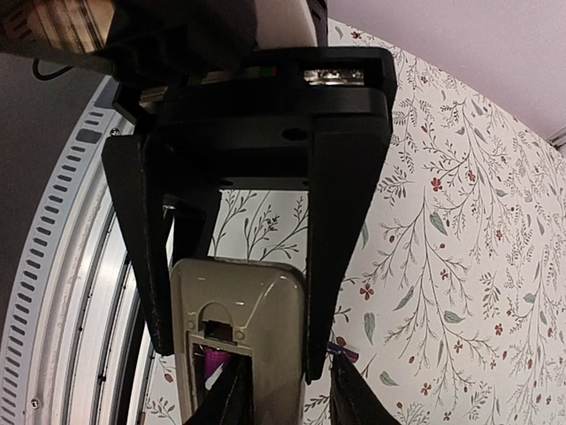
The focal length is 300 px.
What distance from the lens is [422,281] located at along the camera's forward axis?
292mm

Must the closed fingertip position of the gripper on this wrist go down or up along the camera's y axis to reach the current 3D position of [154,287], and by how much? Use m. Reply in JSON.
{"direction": "up", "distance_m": 0.027}

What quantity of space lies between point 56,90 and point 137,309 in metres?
0.27

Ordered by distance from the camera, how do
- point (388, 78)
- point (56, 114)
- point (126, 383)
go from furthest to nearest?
point (56, 114) > point (126, 383) > point (388, 78)

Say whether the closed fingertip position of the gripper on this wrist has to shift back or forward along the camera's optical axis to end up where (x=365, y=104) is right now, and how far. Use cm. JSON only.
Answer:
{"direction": "back", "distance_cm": 2.0}

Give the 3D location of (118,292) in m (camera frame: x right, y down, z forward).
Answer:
(-0.143, 0.071, 0.226)

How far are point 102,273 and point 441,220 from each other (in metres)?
0.36

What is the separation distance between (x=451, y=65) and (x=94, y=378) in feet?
2.27

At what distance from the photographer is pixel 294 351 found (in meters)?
0.08

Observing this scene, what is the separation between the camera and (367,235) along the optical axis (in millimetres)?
294

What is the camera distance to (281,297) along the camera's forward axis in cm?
8.2

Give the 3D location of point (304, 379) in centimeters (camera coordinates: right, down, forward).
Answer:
(0.6, 5.3, 8.5)

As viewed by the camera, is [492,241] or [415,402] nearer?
[415,402]

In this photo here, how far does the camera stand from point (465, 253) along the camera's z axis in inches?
12.48

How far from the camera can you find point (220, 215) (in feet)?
0.88

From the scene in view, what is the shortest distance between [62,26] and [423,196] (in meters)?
0.35

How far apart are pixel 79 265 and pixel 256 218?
0.558 feet

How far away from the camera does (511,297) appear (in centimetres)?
31.7

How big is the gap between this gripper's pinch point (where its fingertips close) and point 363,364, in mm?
198

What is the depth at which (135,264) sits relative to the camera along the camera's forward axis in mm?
90

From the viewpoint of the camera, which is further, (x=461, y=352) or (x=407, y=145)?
(x=407, y=145)

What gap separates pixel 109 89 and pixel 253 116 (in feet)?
0.96

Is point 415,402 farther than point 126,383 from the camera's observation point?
Yes

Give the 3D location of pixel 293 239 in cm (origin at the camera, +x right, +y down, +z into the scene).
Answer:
(0.8, 2.7, 27.6)

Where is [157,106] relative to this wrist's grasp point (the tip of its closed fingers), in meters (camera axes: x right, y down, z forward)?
(-0.047, -0.090, 0.004)

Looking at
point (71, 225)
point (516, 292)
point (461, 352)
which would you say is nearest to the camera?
point (71, 225)

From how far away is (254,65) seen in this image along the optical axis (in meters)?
0.08
